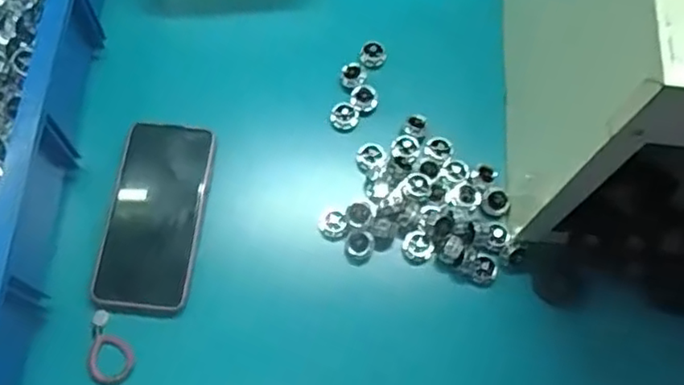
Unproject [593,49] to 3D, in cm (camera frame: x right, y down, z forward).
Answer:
(22.9, -13.0, 56.5)

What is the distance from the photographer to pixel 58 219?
55.1 cm

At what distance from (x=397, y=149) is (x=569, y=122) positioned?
161 millimetres

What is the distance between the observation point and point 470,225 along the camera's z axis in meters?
0.56

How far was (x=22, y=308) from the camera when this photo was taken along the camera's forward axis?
0.51m

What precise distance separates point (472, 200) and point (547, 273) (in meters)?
0.09

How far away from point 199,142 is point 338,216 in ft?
0.48

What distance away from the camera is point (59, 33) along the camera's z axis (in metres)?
0.50

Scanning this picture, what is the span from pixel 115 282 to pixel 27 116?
0.15 m

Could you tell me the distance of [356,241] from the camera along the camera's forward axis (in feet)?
1.79

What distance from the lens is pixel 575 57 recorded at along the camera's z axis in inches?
22.68

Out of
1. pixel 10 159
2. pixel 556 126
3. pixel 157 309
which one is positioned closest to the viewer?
pixel 10 159

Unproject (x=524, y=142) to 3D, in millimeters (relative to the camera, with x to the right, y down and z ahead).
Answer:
(176, -49, 601)

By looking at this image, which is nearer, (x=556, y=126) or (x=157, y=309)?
(x=157, y=309)

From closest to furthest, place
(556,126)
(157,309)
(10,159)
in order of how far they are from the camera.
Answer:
(10,159)
(157,309)
(556,126)

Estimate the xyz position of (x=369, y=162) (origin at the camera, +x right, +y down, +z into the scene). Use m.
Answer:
(0.026, -0.028, 0.577)

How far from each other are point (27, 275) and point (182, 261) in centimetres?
12.7

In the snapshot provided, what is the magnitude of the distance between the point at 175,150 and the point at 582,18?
0.39 metres

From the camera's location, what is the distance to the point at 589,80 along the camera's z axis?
1.864 ft

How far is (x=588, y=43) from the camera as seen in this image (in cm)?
56.9

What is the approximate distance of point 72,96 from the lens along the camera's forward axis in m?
0.60

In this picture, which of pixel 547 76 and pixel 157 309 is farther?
pixel 547 76
